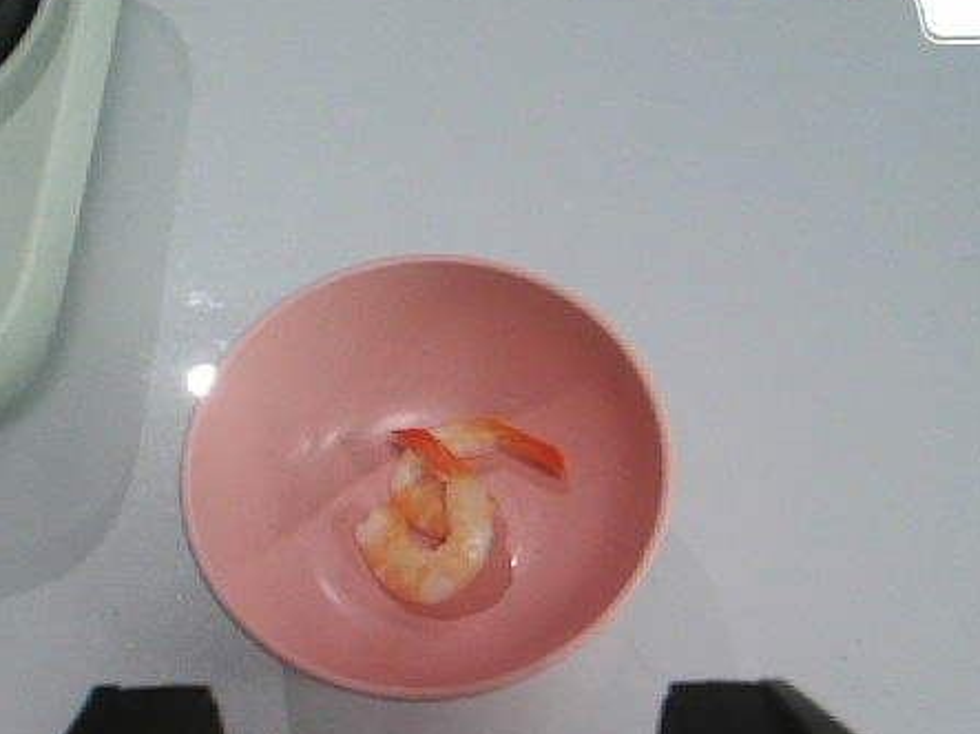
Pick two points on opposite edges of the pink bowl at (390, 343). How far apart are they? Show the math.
Actual span ≈ 13.3 cm
Edges: (182, 477), (669, 477)
Span in pixels = 669 - 182 = 487 px
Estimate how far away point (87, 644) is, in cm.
34.5
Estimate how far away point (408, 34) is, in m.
0.452
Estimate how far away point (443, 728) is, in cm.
32.8
